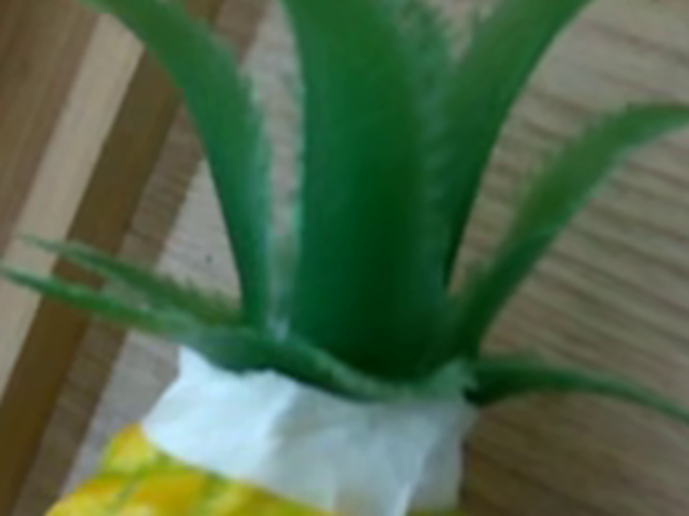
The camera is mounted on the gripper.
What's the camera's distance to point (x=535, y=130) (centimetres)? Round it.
13
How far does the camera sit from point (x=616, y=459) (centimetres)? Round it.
12
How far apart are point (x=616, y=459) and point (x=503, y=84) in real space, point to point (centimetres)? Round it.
6
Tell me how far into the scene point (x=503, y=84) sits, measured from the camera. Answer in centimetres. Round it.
9
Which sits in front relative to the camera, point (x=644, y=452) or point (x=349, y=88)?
point (x=349, y=88)
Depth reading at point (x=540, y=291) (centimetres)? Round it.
12
